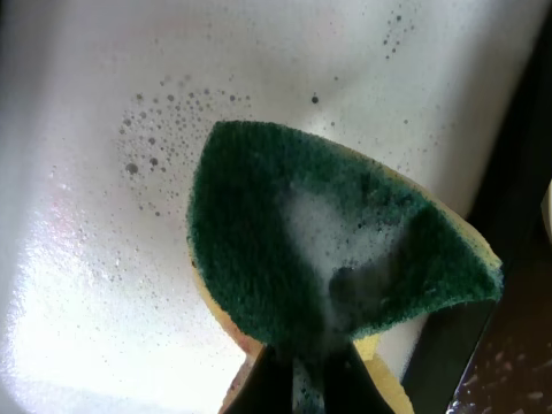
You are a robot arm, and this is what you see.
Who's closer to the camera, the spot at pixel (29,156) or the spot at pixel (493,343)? The spot at pixel (29,156)
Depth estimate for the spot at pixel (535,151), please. 12.2 cm
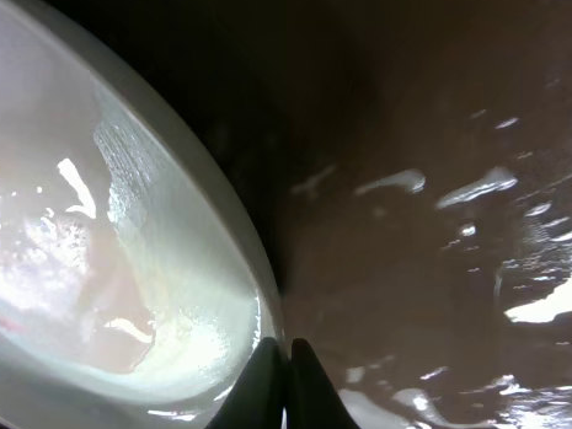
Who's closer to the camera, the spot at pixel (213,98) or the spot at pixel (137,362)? The spot at pixel (213,98)
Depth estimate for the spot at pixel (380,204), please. 8.5 cm
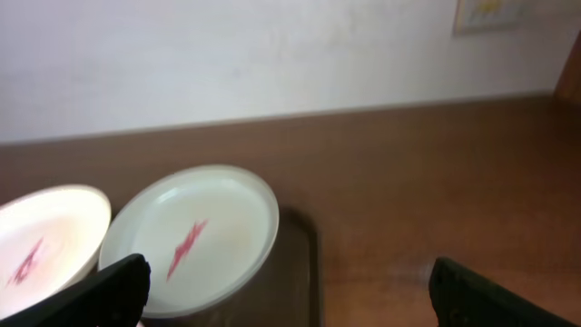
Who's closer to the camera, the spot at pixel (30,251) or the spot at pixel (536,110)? The spot at pixel (30,251)
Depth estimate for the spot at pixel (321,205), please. 37.4 cm
